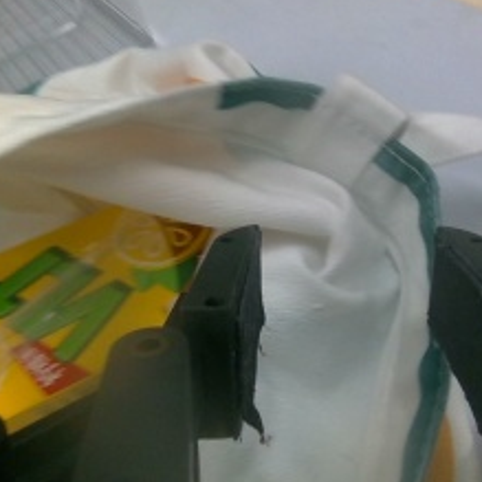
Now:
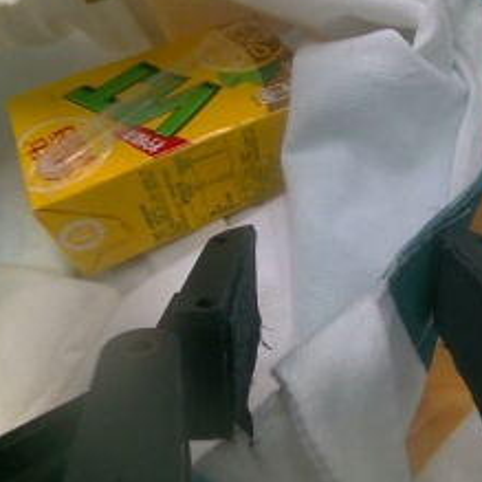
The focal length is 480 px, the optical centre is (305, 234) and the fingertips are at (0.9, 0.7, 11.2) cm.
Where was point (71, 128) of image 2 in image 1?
out of view
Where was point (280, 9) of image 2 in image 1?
[183, 217]
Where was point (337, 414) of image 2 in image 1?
out of view
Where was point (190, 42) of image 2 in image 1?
[109, 217]
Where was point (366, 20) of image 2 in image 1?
[278, 231]
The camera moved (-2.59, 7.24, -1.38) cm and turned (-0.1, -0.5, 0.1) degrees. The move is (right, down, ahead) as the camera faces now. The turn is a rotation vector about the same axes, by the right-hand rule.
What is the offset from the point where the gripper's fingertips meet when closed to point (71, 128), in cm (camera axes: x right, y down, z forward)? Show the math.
In image 1: out of view, so can't triangulate
Depth ≈ 16.8 cm
Right of the camera = (x − centre x) × depth / focal length = (71 − 305) × 16.8 / 480 = -8.2 cm
Down from the camera = (y − centre y) × depth / focal length = (128 − 234) × 16.8 / 480 = -3.7 cm
From the fingertips = (right, down, depth) − fingertips = (-8.2, -3.7, 16.8) − (0.9, 0.7, 11.2) = (-9.1, -4.4, 5.6) cm
Between the fingers? no
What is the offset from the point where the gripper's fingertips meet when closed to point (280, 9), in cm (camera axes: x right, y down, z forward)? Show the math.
In image 1: (183, 217)
Lens distortion: small
Without the rotation = (183, 217) rotated by (0.1, 0.5, -0.1) degrees = (187, 216)
Parallax in y = 216 − 9 = 207 px
Pixels from centre = 216 − 234 = -18 px
Depth = (focal length × move down − pixels from centre × move ahead) / parallax = (480 × 7.24 − (-18) × (-1.38)) / 207 = (3475.2 − 24.84) / 207 = 3450.36 / 207 = 16.7 cm
Right of the camera = (x − centre x) × depth / focal length = (280 − 305) × 16.7 / 480 = -0.9 cm
Down from the camera = (y − centre y) × depth / focal length = (9 − 234) × 16.7 / 480 = -7.8 cm
From the fingertips = (right, down, depth) − fingertips = (-0.9, -7.8, 16.7) − (0.9, 0.7, 11.2) = (-1.8, -8.5, 5.5) cm
Between the fingers? no
